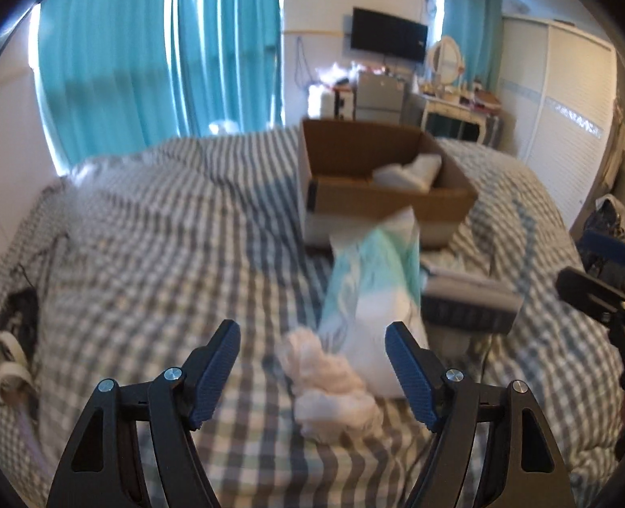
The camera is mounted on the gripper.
**Question:** does the crumpled white cloth at column 332, row 388 exceed 0.073 m in distance from the camera
**Answer:** Yep.

**Question:** What distance separates the surface at column 366, row 163 from the camera?
**Answer:** The surface at column 366, row 163 sits about 0.406 m away.

**Question:** Compared with the brown cardboard box at column 376, row 198, is the surface at column 237, row 195 farther from the camera?
**Answer:** Yep.

**Question:** The crumpled white cloth at column 332, row 388 and the brown cardboard box at column 376, row 198: distance?
**Answer:** Just about 0.180 m.

